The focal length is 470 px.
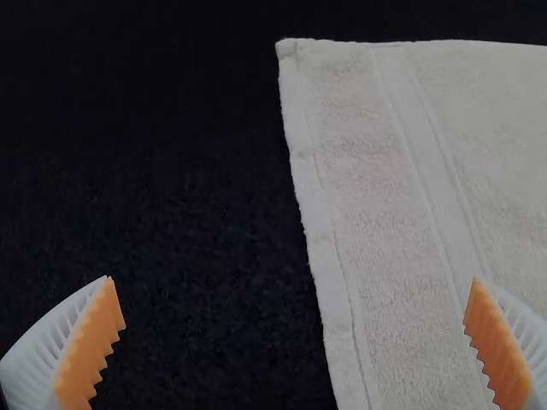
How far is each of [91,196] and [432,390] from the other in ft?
0.645

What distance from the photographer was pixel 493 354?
0.104 meters

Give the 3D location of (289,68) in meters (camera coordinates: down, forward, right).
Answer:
(-0.088, 0.277, -0.006)

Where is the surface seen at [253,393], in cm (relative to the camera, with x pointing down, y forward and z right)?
(7.7, 18.8, -1.9)

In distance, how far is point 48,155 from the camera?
242mm

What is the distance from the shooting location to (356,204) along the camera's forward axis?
0.766 feet

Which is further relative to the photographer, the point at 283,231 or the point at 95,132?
the point at 95,132

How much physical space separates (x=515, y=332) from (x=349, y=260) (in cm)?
12.4

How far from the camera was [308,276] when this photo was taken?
0.706ft

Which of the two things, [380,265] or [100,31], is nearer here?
[380,265]

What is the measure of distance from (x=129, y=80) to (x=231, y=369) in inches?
7.37

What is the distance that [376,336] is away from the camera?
0.202m

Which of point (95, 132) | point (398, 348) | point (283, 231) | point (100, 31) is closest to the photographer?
point (398, 348)

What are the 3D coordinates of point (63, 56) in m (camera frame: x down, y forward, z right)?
(-0.114, 0.283, -0.170)

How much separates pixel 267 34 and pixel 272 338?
198mm

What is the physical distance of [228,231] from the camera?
224mm

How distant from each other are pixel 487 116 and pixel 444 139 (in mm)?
41

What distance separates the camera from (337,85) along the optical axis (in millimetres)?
272

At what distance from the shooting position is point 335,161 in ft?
0.805

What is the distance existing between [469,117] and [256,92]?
0.426 ft

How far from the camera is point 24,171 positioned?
23.6cm

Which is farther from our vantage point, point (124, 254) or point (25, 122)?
point (25, 122)

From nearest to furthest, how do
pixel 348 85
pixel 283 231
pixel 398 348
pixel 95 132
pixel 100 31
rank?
pixel 398 348
pixel 283 231
pixel 95 132
pixel 348 85
pixel 100 31
